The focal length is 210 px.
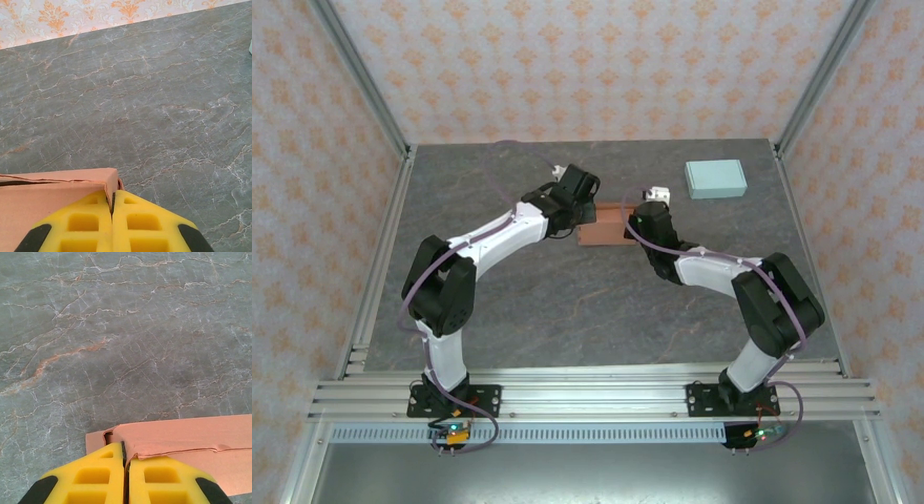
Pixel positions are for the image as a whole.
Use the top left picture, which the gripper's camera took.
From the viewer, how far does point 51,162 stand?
0.783 feet

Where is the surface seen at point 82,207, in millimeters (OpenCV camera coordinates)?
(-16, 29, 73)

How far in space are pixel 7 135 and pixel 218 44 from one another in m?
0.332

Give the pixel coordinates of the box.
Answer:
[22,207]

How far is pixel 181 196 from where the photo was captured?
19.6 cm

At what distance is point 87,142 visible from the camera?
0.247 metres

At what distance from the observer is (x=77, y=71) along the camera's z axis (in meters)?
0.327

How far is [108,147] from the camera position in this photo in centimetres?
23.8

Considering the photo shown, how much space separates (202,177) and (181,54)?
18.8 cm

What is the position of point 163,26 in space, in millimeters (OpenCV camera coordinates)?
(65, -172, 357)

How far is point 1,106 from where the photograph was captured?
0.310 meters

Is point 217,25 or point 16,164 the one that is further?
point 217,25

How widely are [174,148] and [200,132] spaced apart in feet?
0.117

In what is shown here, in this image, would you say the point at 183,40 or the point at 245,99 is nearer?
the point at 245,99

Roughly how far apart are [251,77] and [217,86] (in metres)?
0.043

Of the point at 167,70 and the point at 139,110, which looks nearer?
the point at 139,110

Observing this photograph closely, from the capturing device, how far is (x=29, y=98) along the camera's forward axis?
31.0 cm

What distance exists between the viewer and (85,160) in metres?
0.233
